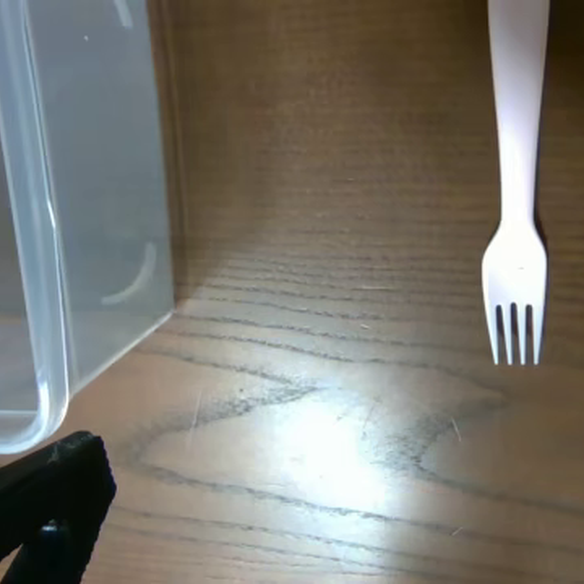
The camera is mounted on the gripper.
After a vertical flip of this frame, where would the container at (x=7, y=250) appear: right or left?
A: left
B: right
Answer:
A
If I pad the canvas so the container at (x=7, y=250) ends up centred, which side needs no padding, right or left?
A: left
B: right
Answer:
B
